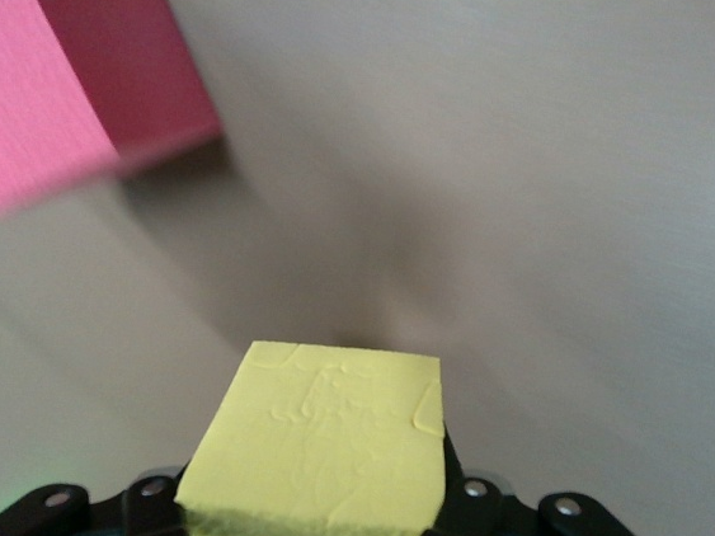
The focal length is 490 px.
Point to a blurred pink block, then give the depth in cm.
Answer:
(67, 83), 13.5 cm

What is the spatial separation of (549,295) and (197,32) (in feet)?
0.526

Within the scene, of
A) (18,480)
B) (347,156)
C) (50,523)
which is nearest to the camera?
(50,523)

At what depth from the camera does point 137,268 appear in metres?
0.227

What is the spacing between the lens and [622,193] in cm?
16.0

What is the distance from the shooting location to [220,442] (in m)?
0.118

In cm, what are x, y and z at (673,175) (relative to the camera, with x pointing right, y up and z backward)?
(10.1, 2.9, -15.4)

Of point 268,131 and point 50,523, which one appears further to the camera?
point 268,131

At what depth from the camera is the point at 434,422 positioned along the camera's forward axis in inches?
5.00

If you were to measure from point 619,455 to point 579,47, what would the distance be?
0.155 meters

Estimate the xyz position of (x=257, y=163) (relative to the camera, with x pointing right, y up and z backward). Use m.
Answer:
(-0.039, 0.041, -0.192)

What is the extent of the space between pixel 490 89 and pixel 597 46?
1.30 inches

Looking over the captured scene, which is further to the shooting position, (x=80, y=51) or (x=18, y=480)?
(x=18, y=480)

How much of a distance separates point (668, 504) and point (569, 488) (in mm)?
38

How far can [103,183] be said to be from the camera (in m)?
0.215

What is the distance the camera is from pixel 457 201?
0.577 ft

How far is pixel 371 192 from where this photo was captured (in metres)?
0.183

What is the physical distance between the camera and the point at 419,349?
0.664 ft
